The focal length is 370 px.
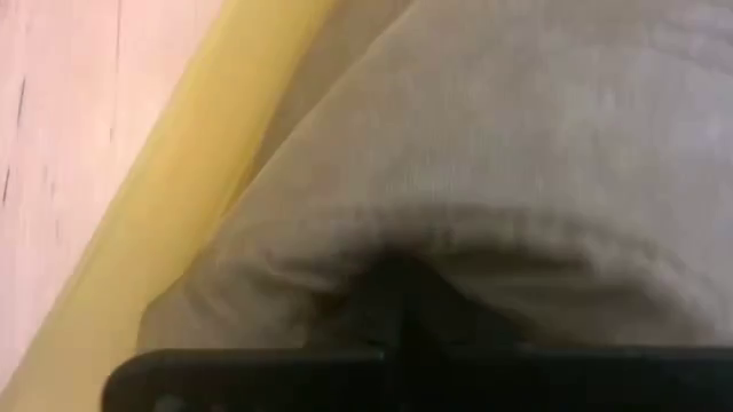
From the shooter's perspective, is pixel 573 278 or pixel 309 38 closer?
pixel 573 278

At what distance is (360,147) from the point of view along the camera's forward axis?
92mm

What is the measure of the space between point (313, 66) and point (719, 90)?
0.416 feet

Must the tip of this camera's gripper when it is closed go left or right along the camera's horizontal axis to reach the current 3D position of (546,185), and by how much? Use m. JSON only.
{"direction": "right", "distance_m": 0.035}

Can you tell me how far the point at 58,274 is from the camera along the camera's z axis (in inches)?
4.36

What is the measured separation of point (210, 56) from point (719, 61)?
0.534 feet

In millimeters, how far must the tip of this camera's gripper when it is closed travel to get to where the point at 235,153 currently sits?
64

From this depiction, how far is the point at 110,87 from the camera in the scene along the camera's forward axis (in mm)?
115

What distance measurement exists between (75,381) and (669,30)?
0.690ft

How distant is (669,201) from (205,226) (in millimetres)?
135

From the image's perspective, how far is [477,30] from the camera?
103mm

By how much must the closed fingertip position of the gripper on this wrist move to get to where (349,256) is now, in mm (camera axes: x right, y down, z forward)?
(-14, -7, -22)

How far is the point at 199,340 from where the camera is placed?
9.3cm

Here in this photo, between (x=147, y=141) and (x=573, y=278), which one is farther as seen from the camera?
(x=147, y=141)

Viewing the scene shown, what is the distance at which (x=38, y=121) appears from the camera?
11.0cm

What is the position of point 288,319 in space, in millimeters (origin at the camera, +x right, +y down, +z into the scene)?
(-19, 27, 91)

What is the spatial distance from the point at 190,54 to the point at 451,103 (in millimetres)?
86

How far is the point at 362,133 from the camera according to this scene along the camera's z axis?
93 mm

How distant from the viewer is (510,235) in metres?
0.088

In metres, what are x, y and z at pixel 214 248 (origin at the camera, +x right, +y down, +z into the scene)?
(-0.038, 0.010, 0.095)

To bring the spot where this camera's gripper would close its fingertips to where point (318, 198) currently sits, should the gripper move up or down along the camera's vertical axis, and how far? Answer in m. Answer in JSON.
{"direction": "up", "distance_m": 0.021}

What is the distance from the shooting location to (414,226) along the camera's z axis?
0.086m

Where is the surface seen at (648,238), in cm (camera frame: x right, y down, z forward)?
(7.4, 0.8, 9.6)
